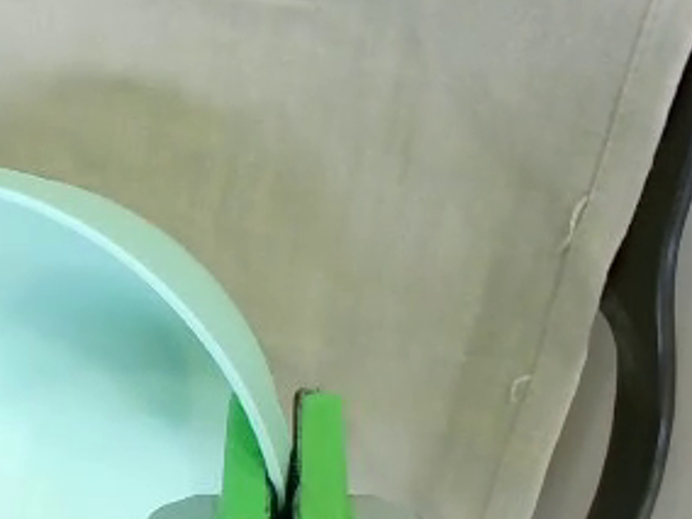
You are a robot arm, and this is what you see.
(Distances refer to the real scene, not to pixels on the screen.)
Going straight from point (486, 464) to point (532, 315) covers 3.8 cm.
Along the camera's viewing axis, point (532, 315) is 18.8 cm out.
As for point (486, 464) and point (673, 25), the farther away is point (486, 464).
